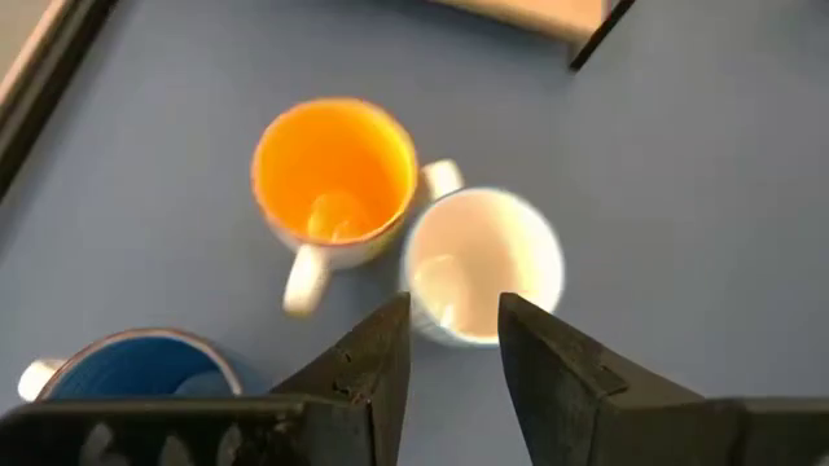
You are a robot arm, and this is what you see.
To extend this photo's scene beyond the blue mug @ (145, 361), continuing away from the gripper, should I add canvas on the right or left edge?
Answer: left
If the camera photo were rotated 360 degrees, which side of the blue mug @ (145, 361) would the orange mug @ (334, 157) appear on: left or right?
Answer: right
